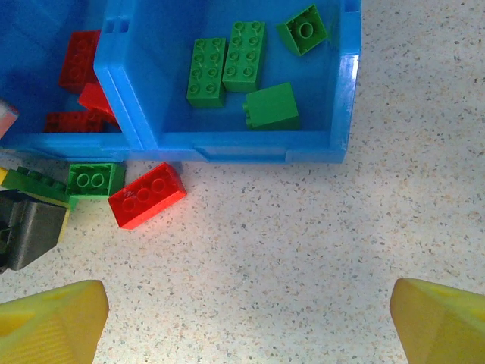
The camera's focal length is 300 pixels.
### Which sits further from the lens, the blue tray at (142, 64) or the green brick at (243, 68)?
the green brick

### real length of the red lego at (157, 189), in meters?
0.066 meters

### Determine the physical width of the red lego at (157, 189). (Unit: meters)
0.035 meters

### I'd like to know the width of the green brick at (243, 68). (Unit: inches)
1.3 inches

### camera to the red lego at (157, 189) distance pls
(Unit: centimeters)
26.2 centimeters

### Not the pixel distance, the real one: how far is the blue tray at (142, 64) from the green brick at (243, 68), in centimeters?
9.5 centimeters

